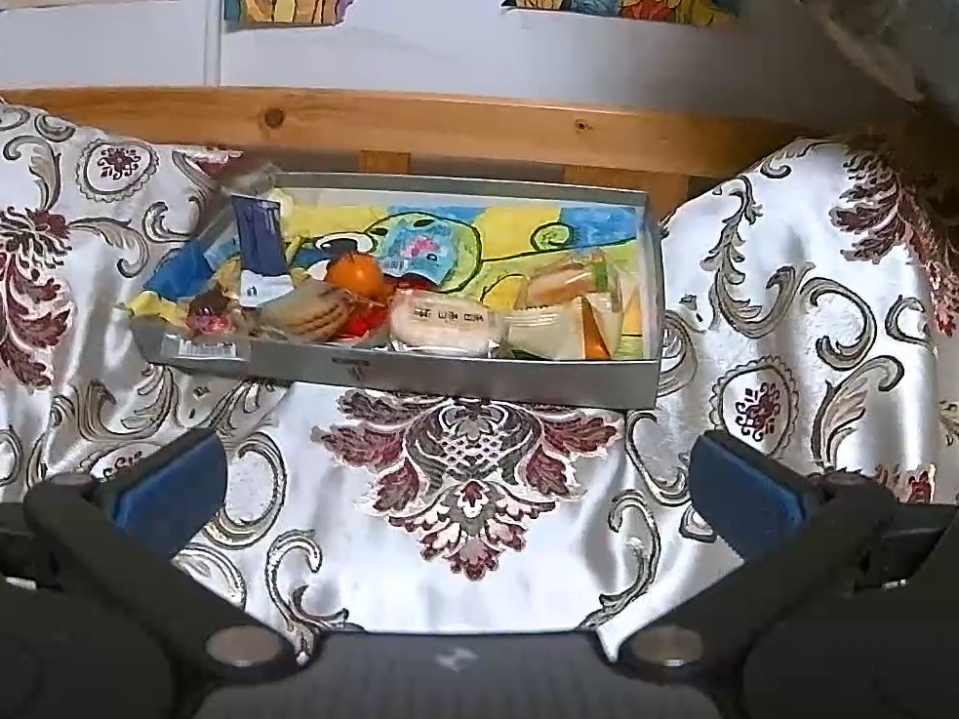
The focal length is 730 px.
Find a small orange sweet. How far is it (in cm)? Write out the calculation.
Location: (355, 272)
Edge pixels: (332, 261), (390, 286)
Apparent span = sqrt((390 - 332)**2 + (286 - 261)**2) = 63 px
Real span ~ 4.4 cm
Distance from the camera = focal length * real span / apparent span = 730 * 4.4 / 63 = 51.0 cm
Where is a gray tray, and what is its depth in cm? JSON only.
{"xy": [626, 382], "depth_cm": 40.0}
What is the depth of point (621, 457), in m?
0.387
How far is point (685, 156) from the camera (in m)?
0.632
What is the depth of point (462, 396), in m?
0.426
